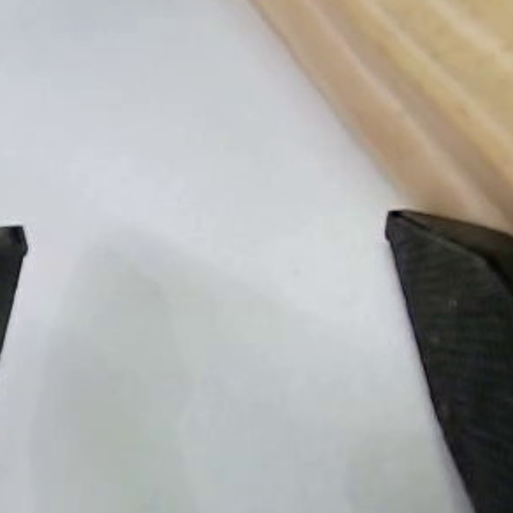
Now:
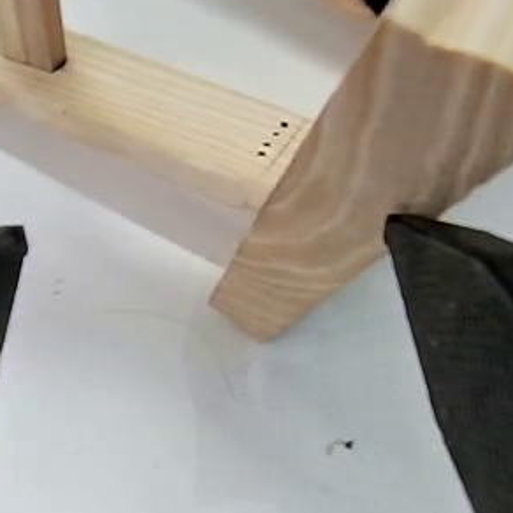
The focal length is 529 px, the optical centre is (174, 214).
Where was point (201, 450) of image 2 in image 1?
out of view
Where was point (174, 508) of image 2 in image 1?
out of view
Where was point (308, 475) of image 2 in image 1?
out of view
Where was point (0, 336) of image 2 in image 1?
on the gripper
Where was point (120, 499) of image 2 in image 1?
out of view
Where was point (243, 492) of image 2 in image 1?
out of view
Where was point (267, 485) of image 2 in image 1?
out of view
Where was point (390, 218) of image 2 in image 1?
on the gripper
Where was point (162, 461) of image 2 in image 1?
out of view
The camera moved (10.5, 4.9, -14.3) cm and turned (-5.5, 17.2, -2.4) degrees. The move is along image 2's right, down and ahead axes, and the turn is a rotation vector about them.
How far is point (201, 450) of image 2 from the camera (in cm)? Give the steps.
In image 1: out of view, so can't triangulate
Depth by eye: about 17.2 cm
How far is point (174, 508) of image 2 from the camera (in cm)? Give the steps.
In image 1: out of view, so can't triangulate
Depth by eye: about 16.3 cm
